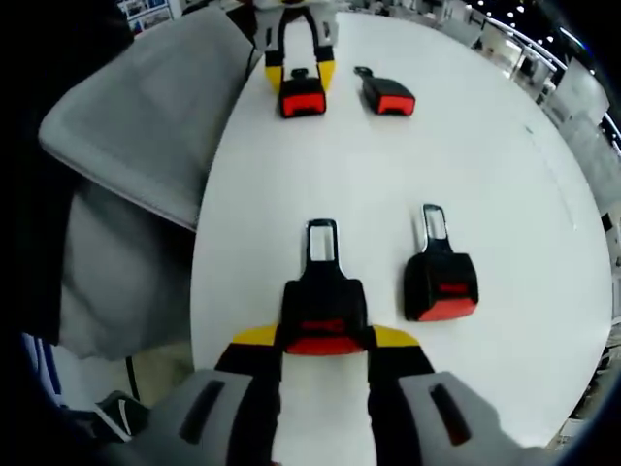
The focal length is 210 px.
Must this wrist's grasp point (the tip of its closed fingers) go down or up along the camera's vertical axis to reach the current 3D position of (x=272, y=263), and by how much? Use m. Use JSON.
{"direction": "up", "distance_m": 0.043}

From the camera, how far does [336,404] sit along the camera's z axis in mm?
107

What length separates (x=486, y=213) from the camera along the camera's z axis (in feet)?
0.502

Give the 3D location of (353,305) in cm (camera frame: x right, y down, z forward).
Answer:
(2.1, 3.9, 11.2)

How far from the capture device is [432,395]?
1.83 inches

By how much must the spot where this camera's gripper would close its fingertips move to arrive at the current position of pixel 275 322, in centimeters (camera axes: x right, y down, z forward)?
(-3.3, -0.4, 0.5)

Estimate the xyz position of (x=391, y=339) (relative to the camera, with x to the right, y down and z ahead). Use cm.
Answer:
(3.5, 4.8, 8.5)

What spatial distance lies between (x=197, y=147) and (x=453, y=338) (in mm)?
315

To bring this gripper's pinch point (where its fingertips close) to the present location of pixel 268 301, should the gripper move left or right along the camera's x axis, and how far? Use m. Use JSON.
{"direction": "left", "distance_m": 0.038}

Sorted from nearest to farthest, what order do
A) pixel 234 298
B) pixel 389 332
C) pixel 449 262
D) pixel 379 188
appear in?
pixel 389 332, pixel 449 262, pixel 234 298, pixel 379 188

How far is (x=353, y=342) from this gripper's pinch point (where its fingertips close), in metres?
0.028

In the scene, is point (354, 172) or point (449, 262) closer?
point (449, 262)

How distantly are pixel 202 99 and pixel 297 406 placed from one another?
351 mm

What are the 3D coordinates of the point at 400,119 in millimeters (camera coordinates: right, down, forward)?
(97, -139, 199)

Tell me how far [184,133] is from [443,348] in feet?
1.057

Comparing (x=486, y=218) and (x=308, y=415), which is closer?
(x=308, y=415)

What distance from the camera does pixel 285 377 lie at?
11.6 centimetres

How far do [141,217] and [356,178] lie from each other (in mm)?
195

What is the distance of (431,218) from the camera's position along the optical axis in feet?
0.500

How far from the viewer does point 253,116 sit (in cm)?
20.9

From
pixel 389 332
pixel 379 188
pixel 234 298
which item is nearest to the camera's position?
pixel 389 332

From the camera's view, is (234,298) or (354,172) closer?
(234,298)

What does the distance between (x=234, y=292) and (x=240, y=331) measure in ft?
0.095

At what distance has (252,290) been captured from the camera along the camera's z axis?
138mm

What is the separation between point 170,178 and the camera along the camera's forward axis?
0.150 meters

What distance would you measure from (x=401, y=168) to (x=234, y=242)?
0.521 feet

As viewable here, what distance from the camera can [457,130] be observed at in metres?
0.197
